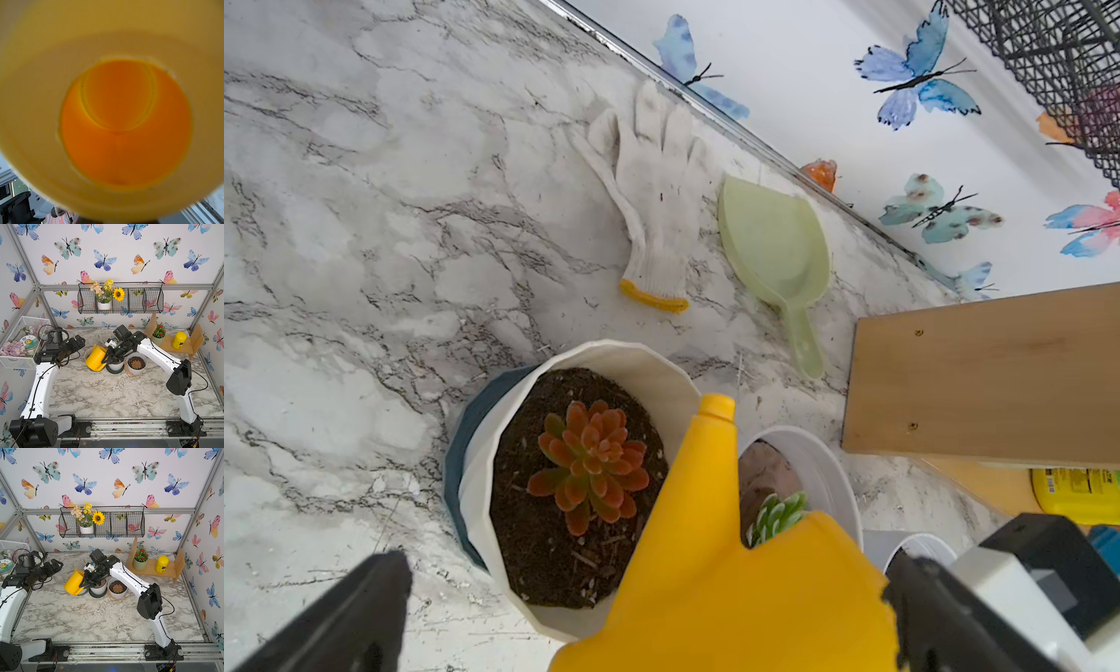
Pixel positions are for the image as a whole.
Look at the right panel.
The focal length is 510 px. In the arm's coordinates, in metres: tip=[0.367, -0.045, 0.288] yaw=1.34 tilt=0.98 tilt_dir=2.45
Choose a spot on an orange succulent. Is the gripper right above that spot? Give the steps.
Orange succulent: pixel (590, 464)
Where the gripper would land: (400, 526)
Error right in the image ≈ 0.069 m
Error up in the image ≈ 0.030 m
Image right, in the arm's axes = (cos(yaw), sin(yaw)) = (cos(1.34), sin(1.34)) = (0.229, 0.973)
Image up, in the arm's axes = (-sin(yaw), cos(yaw)) = (-0.973, 0.229)
Move = error right · image right + error up · image up = 0.069 · (0.229, 0.973) + 0.030 · (-0.973, 0.229) = (-0.013, 0.074) m
Goal = tip + move = (0.367, -0.045) + (-0.013, 0.074) = (0.354, 0.029) m
Distance to move = √((-0.013)² + 0.074²) = 0.075 m
Lined up (within 0.02 m)? 0.075 ≥ 0.02, so no
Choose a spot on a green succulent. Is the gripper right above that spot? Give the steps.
Green succulent: pixel (776, 514)
Where the gripper would land: (400, 526)
Error right in the image ≈ 0.202 m
Error up in the image ≈ 0.005 m
Image right, in the arm's axes = (cos(yaw), sin(yaw)) = (cos(1.34), sin(1.34)) = (0.229, 0.973)
Image up, in the arm's axes = (-sin(yaw), cos(yaw)) = (-0.973, 0.229)
Move = error right · image right + error up · image up = 0.202 · (0.229, 0.973) + 0.005 · (-0.973, 0.229) = (0.041, 0.198) m
Goal = tip + move = (0.367, -0.045) + (0.041, 0.198) = (0.408, 0.153) m
Distance to move = √(0.041² + 0.198²) = 0.202 m
Lined up (within 0.02 m)? 0.202 ≥ 0.02, so no
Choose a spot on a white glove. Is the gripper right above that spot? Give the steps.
White glove: pixel (654, 197)
Where the gripper would land: (400, 526)
Error right in the image ≈ 0.172 m
Error up in the image ≈ 0.255 m
Image right, in the arm's axes = (cos(yaw), sin(yaw)) = (cos(1.34), sin(1.34)) = (0.229, 0.973)
Image up, in the arm's axes = (-sin(yaw), cos(yaw)) = (-0.973, 0.229)
Move = error right · image right + error up · image up = 0.172 · (0.229, 0.973) + 0.255 · (-0.973, 0.229) = (-0.209, 0.226) m
Goal = tip + move = (0.367, -0.045) + (-0.209, 0.226) = (0.158, 0.181) m
Distance to move = √((-0.209)² + 0.226²) = 0.308 m
Lined up (within 0.02 m)? 0.308 ≥ 0.02, so no
